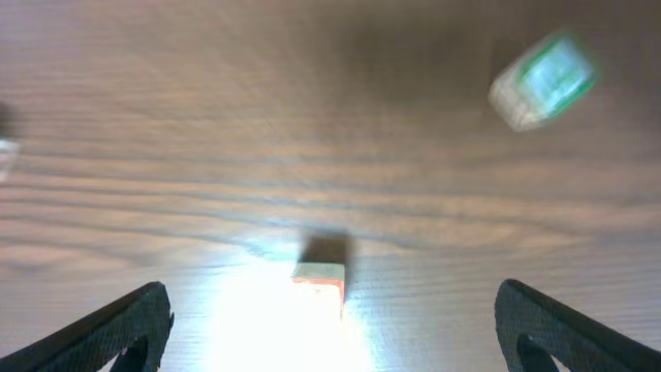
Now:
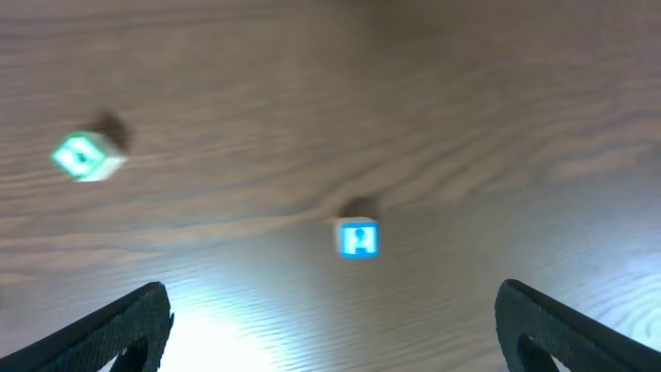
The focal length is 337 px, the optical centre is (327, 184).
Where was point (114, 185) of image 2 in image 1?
[536, 133]
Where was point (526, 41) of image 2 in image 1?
out of view
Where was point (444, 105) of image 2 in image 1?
out of view
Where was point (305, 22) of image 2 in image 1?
out of view
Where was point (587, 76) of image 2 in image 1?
out of view
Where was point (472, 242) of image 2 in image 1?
out of view
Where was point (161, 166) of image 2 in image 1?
[610, 112]
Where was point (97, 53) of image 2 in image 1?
out of view
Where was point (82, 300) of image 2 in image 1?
[464, 291]
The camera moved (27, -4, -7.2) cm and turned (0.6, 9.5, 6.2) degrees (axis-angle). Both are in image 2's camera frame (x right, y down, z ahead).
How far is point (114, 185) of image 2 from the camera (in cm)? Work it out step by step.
Same point in image 1: (536, 133)
Lens distortion: small
Corrected for the turn = (536, 133) rotated by (-0.6, -9.5, -6.2) degrees = (459, 123)
Disparity in x = 459 − 114 = 345 px
Pixels from centre = 459 − 327 = 132 px
Depth = (focal length × move right − pixels from centre × move ahead) / disparity = (337 × 27 − 132 × (-7.2)) / 345 = (9099 − (-950.4)) / 345 = 10049.4 / 345 = 29.1 cm
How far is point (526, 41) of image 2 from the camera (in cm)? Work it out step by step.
Same point in image 1: out of view, so can't triangulate
Estimated depth ≈ 31.9 cm
